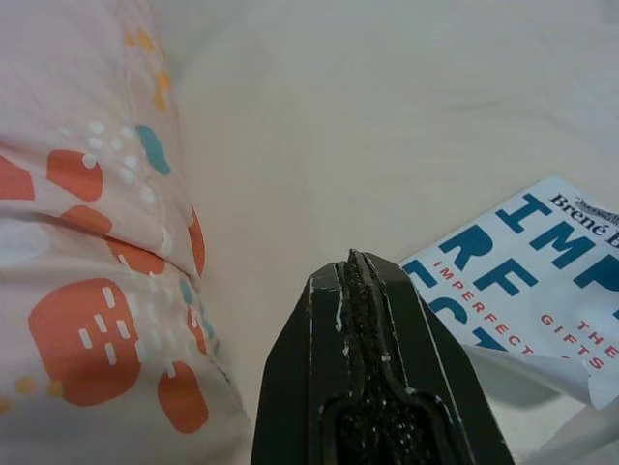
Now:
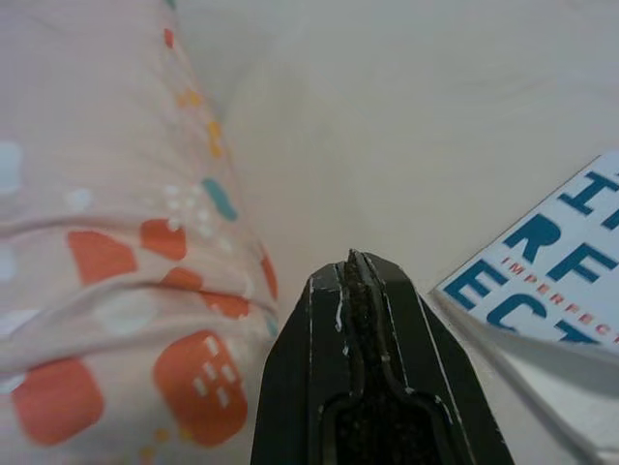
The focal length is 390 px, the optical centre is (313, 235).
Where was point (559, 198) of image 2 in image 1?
[497, 213]
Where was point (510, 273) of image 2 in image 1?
[440, 277]
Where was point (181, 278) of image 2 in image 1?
[86, 219]
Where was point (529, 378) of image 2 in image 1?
hidden
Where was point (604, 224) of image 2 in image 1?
[531, 243]
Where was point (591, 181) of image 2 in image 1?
[527, 202]
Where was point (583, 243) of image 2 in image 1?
[510, 258]
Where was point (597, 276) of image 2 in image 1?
[517, 290]
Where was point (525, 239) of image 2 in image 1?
[459, 247]
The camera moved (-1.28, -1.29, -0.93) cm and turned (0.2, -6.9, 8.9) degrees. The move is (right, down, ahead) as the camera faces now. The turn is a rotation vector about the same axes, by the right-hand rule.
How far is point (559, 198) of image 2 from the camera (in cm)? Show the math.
Match in image 1: (497, 213)
Lens distortion: small
Corrected for the turn = (497, 213) rotated by (-0.2, 6.9, -8.9) degrees = (552, 179)
Disparity in y = 179 - 198 = -19 px
Pixels from centre = 179 - 235 = -56 px
Depth = (focal length * move down - pixels from centre * move ahead) / disparity = (390 * (-1.29) - (-56) * (-0.93)) / (-19) = (-503.1 - 52.08) / (-19) = -555.18 / (-19) = 29.2 cm
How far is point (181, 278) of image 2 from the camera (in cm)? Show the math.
Match in image 1: (86, 219)
Lens distortion: small
Corrected for the turn = (86, 219) rotated by (-0.2, 6.9, -8.9) degrees = (145, 251)
Disparity in x = 145 - 181 = -36 px
Pixels from centre = 145 - 313 = -168 px
Depth = (focal length * move right - pixels from centre * move ahead) / disparity = (390 * (-1.28) - (-168) * (-0.93)) / (-36) = (-499.2 - 156.24) / (-36) = -655.44 / (-36) = 18.2 cm
